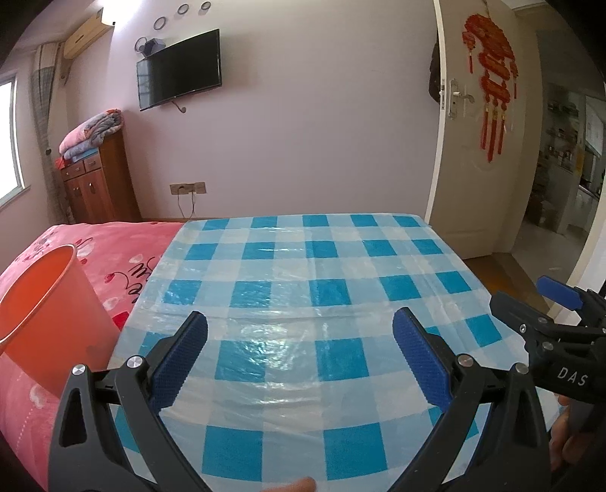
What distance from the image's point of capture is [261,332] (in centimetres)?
27.2

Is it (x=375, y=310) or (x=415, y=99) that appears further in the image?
(x=415, y=99)

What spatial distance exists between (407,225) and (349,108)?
1.043 metres

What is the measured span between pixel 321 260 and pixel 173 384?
13.46 inches

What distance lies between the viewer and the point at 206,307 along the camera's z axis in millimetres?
302

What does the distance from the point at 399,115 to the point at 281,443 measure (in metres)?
1.548

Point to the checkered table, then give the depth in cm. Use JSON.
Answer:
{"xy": [325, 265], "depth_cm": 38.7}

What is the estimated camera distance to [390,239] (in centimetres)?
45.8

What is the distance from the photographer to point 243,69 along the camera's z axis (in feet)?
3.641

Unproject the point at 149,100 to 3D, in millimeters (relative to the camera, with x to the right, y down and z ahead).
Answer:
(-1088, -1061, 1169)

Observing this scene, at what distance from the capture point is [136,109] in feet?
4.181

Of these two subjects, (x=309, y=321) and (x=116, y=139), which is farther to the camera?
(x=116, y=139)

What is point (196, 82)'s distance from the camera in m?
1.095

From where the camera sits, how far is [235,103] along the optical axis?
1250 millimetres

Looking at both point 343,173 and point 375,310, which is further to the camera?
point 343,173

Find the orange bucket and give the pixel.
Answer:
(41, 314)

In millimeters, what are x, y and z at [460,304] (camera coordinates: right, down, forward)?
(255, 91, 297)

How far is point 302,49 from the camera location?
39.58 inches

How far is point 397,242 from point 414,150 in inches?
45.75
